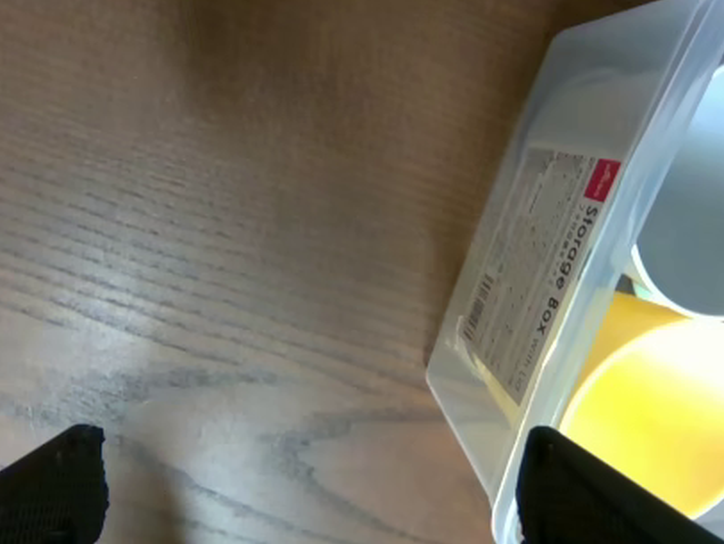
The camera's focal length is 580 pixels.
**Would a 17cm advance of the TCP along its approach vector fall short of the yellow cup?
a) No b) Yes**
a)

**how should u move the fingers to reach the container @ (582, 170) (side, height, depth)
a) right 8.7cm, then up 1.6cm, then forward 10.2cm b) left 8.7cm, then up 1.6cm, then forward 10.2cm**
a)

**Which direction and how far sideways to align the fingertips with the yellow cup?
a) right 13.0cm b) left 13.0cm**
a)

